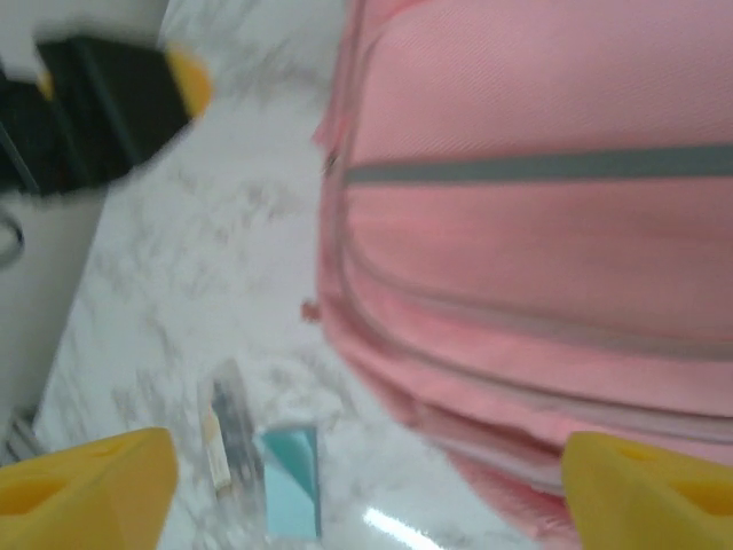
Question: Robot, how far are your fingertips from the tube at (x=229, y=435)?
[A] 32.0 centimetres
[B] 59.0 centimetres
Answer: A

